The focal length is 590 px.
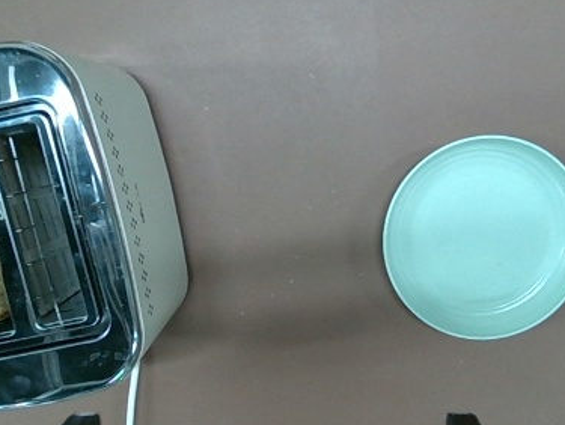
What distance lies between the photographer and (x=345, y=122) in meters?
0.559

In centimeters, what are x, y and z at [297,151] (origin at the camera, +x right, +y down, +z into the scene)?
(1.5, -5.9, 56.6)

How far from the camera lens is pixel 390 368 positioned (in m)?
0.596

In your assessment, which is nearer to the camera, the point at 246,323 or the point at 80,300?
the point at 80,300

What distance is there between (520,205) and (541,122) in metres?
0.082

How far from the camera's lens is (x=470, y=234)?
1.847 ft

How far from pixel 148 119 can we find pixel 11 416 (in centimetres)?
34.9

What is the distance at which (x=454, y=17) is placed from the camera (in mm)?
538

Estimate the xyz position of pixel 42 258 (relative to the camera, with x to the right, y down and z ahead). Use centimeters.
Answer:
(-17.1, 3.3, 42.6)

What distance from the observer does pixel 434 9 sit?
0.537 m

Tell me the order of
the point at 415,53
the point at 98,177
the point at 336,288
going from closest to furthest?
1. the point at 98,177
2. the point at 415,53
3. the point at 336,288

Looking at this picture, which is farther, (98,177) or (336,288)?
(336,288)

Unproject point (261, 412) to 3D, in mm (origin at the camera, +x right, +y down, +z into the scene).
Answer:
(-21, 208, 611)

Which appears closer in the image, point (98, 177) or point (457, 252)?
point (98, 177)

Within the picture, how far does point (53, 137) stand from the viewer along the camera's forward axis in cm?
39.2

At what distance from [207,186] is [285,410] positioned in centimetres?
24.7

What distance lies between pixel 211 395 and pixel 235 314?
0.302 feet

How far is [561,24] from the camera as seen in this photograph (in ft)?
1.750

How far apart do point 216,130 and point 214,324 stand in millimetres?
196

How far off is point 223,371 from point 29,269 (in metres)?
0.255

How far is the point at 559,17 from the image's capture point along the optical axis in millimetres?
532

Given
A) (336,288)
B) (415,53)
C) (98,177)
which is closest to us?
(98,177)

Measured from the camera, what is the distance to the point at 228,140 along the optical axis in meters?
0.568
